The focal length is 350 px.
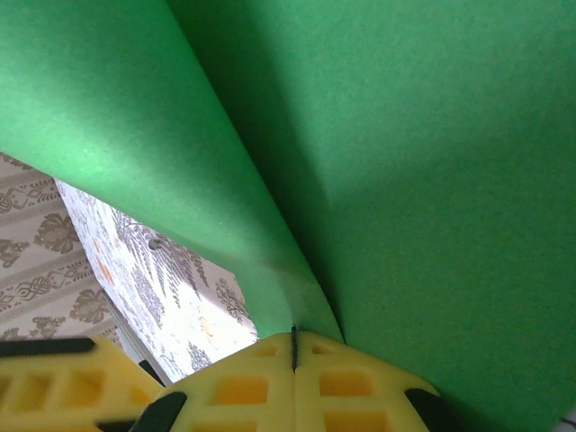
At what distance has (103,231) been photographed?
0.319 meters

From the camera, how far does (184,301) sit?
180mm

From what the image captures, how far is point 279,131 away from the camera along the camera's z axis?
68mm

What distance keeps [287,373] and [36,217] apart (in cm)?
61.2

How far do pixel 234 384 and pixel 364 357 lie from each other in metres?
0.027

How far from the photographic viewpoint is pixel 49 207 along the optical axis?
547 millimetres

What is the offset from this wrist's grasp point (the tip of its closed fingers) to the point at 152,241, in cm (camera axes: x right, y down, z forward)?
(-7.4, -2.2, 9.1)

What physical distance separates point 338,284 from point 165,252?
0.124m

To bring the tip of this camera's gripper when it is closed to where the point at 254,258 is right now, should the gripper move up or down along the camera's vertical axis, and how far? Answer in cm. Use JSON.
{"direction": "up", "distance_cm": 2.7}

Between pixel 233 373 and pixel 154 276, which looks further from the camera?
pixel 154 276

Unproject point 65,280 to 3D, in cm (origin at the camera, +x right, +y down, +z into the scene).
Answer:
(-37.5, 10.8, 57.9)

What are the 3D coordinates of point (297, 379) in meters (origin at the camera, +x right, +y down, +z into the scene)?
(0.001, 0.031, 0.067)

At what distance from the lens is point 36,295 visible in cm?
55.7

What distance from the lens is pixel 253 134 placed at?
75mm

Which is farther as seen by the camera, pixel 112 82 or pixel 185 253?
pixel 185 253

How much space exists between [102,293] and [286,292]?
2.099 feet

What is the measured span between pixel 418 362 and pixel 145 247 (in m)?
0.176

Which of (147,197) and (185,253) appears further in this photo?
(185,253)

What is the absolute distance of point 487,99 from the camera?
3.9 centimetres

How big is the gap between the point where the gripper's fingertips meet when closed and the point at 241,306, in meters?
0.034

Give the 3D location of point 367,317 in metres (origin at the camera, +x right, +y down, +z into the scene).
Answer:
(0.015, 0.020, 0.070)

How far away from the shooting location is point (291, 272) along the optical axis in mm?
77

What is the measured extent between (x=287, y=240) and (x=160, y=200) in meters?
0.026

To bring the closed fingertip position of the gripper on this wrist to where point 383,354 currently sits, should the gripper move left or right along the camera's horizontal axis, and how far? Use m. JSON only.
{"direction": "right", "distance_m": 0.018}

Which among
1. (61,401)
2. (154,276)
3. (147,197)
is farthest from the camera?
(154,276)

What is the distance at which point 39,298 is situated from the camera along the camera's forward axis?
1.837ft

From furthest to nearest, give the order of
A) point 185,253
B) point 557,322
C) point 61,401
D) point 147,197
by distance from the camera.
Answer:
point 185,253
point 61,401
point 147,197
point 557,322
